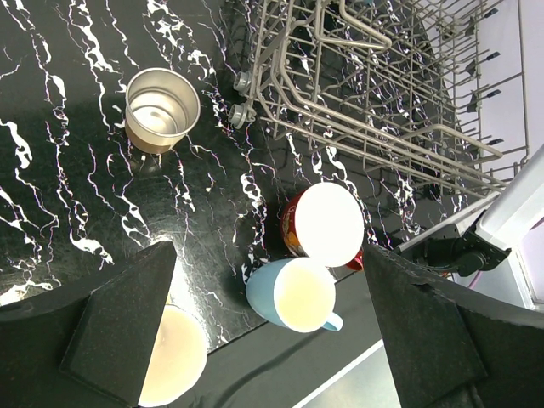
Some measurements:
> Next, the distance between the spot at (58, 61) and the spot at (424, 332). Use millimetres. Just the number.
463
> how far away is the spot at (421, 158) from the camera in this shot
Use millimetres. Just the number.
463
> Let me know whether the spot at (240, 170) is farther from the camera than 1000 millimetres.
No.
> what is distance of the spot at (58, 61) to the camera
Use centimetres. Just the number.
38.4
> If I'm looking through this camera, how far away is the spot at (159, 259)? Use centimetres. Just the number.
13.0
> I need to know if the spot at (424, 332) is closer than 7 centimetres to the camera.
No.
